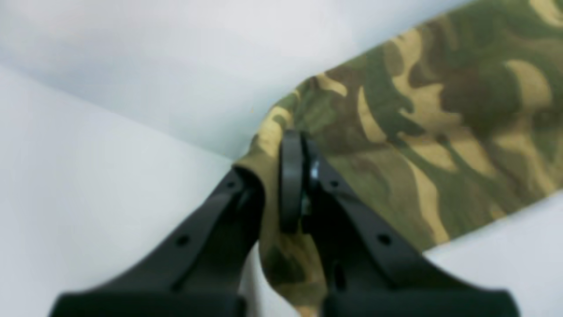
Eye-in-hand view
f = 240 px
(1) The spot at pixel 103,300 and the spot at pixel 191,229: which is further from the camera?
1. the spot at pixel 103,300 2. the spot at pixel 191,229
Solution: 2
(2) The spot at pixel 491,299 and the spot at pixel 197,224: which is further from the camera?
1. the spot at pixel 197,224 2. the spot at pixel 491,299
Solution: 1
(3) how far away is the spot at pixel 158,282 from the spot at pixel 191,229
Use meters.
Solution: 0.017 meters
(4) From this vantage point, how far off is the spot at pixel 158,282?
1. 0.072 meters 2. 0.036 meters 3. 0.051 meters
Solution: 3
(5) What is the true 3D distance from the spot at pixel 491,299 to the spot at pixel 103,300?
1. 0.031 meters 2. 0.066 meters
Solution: 2
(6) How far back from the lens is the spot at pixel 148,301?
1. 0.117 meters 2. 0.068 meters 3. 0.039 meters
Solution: 3
